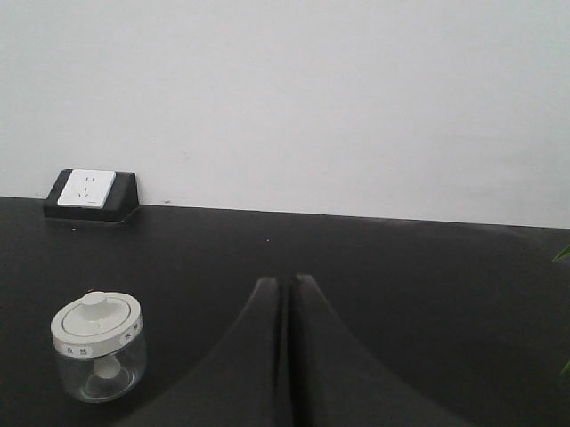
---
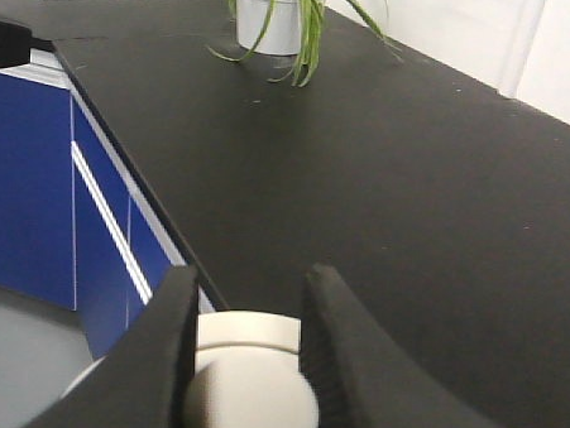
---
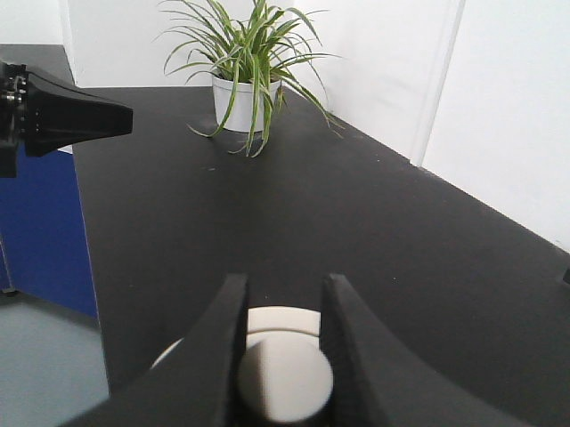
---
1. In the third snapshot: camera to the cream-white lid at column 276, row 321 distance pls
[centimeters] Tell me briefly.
15.0 cm, roughly.
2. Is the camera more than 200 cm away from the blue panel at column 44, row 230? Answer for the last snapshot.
No.
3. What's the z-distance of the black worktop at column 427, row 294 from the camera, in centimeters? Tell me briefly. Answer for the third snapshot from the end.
I'd estimate 61.7 cm.
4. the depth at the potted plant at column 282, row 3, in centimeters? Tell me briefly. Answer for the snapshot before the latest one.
Depth: 112.4 cm.
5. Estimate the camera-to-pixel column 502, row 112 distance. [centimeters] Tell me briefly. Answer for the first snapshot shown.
76.7 cm from the camera.
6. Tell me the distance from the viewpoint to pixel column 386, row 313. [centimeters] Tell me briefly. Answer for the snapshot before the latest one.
60.4 cm or so.
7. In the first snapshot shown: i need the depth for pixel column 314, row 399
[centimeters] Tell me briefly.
Close to 6.8 cm.
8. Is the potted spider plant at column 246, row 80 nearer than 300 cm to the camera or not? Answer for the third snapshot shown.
Yes.
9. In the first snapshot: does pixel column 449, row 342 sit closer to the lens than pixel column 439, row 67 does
Yes.
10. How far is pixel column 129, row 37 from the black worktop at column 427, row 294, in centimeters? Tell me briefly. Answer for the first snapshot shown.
About 65.0 cm apart.
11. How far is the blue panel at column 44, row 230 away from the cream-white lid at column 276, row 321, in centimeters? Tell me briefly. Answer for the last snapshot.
Around 136.9 cm.
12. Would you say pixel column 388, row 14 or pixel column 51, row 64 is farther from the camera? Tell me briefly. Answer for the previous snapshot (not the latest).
My answer is pixel column 388, row 14.
